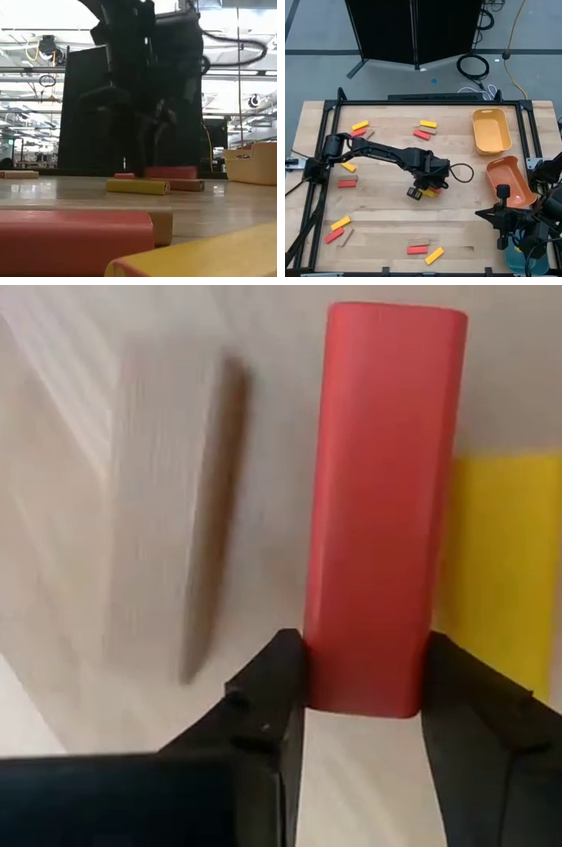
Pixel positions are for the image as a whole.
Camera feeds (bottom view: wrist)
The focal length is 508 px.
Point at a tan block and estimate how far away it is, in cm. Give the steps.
Location: (160, 520)
Edge pixels: (151, 669), (193, 338)
Span in pixels = sqrt((193 - 151)^2 + (669 - 338)^2) = 334 px
Actual span ≈ 8.7 cm
Distance from the camera = focal length * actual span / span in pixels = 508 * 8.7 / 334 = 13.2 cm
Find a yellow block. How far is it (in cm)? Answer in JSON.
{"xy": [501, 553], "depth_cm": 10.8}
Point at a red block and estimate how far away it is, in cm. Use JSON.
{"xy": [386, 488], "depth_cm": 8.9}
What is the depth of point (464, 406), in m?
0.125
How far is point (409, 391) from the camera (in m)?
0.086
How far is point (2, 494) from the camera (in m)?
0.134
